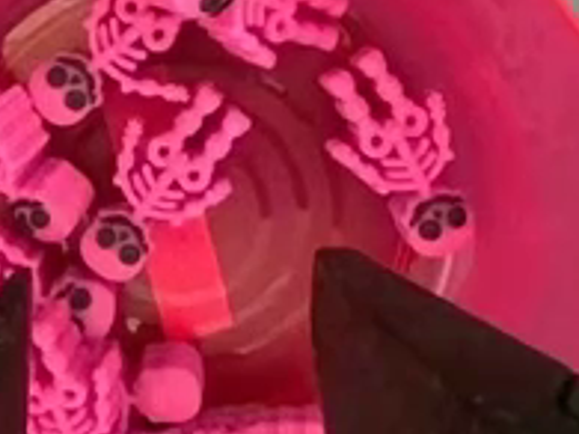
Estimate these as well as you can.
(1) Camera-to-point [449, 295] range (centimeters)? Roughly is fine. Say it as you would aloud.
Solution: Seventeen centimetres.
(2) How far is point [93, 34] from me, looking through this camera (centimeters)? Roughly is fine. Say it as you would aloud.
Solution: Fifteen centimetres.
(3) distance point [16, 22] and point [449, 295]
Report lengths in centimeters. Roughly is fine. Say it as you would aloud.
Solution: Nine centimetres.
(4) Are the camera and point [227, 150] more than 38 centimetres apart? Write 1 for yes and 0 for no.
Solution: 0
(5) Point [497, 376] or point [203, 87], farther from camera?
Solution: Point [203, 87].
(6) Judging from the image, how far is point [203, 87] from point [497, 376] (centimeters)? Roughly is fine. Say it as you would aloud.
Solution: Nine centimetres.
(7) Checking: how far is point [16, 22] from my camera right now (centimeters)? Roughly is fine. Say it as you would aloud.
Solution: Fifteen centimetres.
